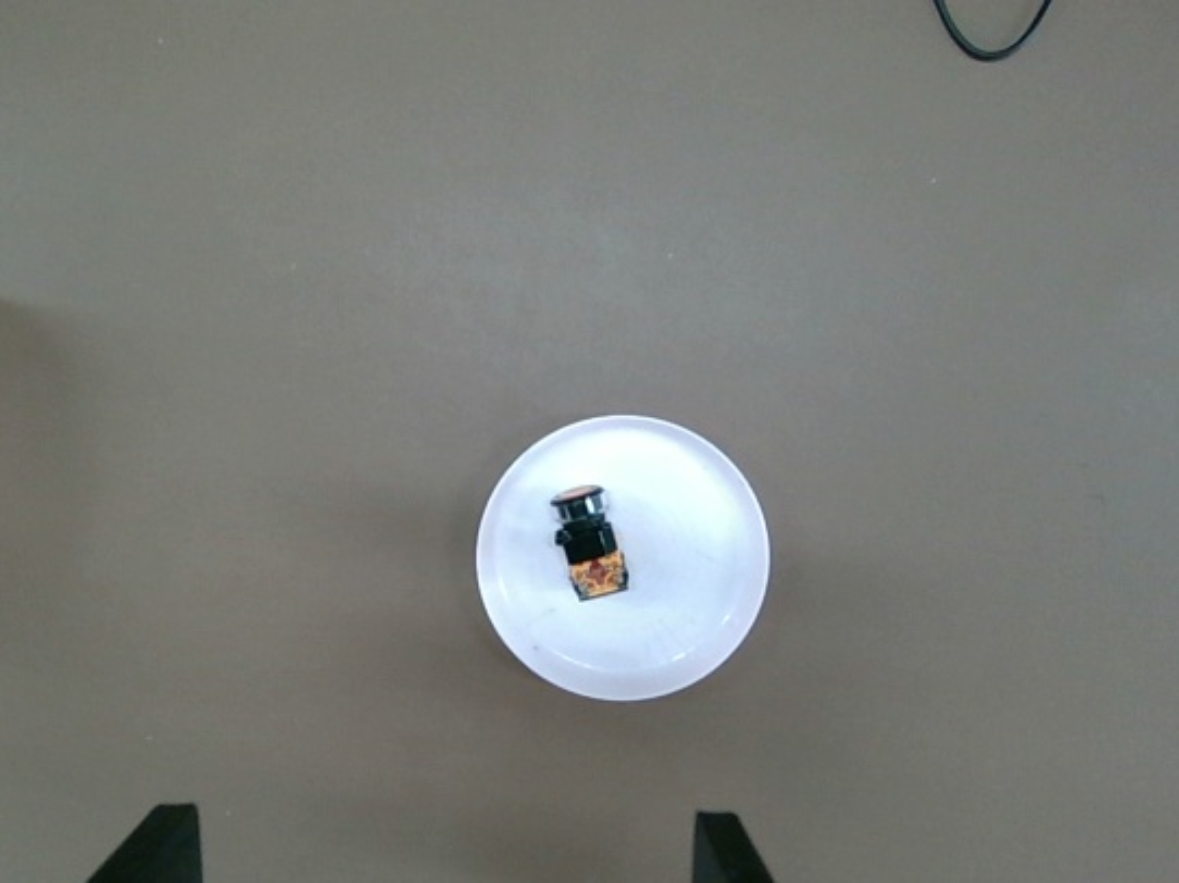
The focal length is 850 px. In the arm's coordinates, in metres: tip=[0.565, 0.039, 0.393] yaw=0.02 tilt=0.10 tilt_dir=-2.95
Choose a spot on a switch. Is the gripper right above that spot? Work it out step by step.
Switch: at (588, 540)
Spot straight below the gripper: (549, 536)
Gap right in the image ≈ 0.025 m
Gap up in the image ≈ 0.001 m
Image right, in the arm's axes = (cos(yaw), sin(yaw)) = (cos(0.02), sin(0.02)) = (1.000, 0.020)
Image up, in the arm's axes = (-sin(yaw), cos(yaw)) = (-0.020, 1.000)
Move = gap right × image right + gap up × image up = 0.025 × (1.000, 0.020) + 0.001 × (-0.020, 1.000) = (0.025, 0.002) m
Target = tip + move = (0.565, 0.039) + (0.025, 0.002) = (0.590, 0.041) m
Distance to move = √(0.025² + 0.002²) = 0.025 m
Lined up (within 0.02 m)? 0.025 ≥ 0.02, so no
